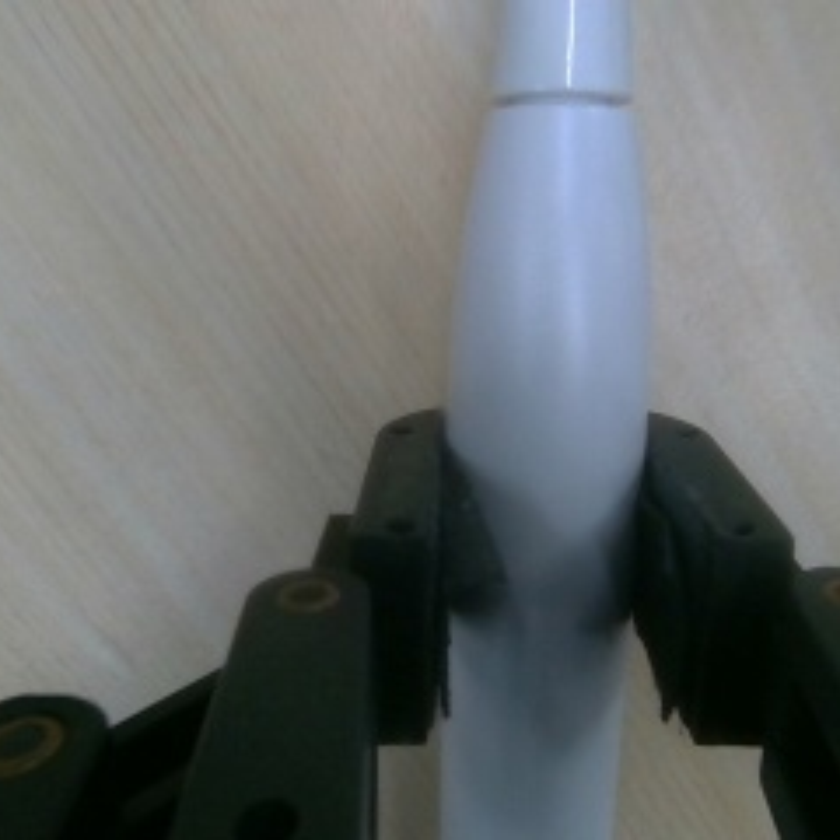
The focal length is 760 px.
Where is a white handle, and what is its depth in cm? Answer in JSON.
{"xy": [547, 316], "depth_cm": 8.1}
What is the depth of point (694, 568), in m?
0.08
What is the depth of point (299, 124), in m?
0.12
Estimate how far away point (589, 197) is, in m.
0.08
